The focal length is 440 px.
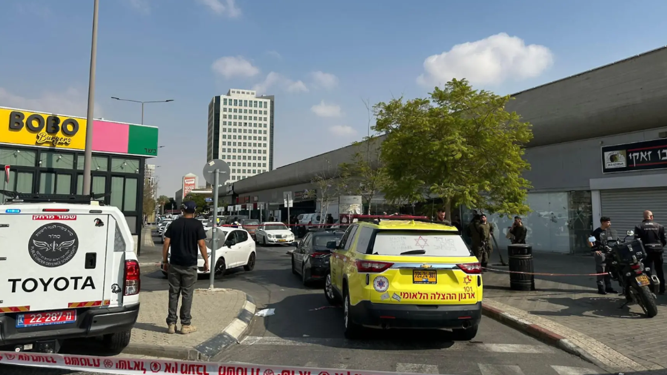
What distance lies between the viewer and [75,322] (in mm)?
4900

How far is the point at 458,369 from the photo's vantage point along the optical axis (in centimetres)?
507

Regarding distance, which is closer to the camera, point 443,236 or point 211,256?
point 443,236

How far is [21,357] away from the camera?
14.8ft

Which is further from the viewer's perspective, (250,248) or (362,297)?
(250,248)

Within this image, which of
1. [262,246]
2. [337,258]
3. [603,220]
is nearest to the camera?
[337,258]

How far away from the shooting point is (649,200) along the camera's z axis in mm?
15728

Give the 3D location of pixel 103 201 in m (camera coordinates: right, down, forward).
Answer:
(-3.54, 0.22, 6.80)

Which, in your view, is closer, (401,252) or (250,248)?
(401,252)

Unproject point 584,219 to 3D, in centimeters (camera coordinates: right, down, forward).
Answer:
(1017, 131, 1777)

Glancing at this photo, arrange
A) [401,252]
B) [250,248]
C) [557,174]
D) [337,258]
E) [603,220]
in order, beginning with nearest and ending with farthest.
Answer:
1. [401,252]
2. [337,258]
3. [603,220]
4. [250,248]
5. [557,174]

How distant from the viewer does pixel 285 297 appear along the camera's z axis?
10048 millimetres

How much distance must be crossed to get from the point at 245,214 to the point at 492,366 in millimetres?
62877

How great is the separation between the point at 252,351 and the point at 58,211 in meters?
2.91

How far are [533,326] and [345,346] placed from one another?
308cm

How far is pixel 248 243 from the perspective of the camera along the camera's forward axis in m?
14.5

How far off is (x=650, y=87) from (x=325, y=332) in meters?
14.5

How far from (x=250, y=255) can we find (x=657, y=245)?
1103 centimetres

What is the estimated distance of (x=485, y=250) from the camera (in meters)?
12.9

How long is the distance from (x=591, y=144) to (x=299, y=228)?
72.0 ft

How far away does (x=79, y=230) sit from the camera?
4.99 meters

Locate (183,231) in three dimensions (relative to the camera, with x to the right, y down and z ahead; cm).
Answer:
(-221, 65, 647)

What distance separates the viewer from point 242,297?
9.15 metres
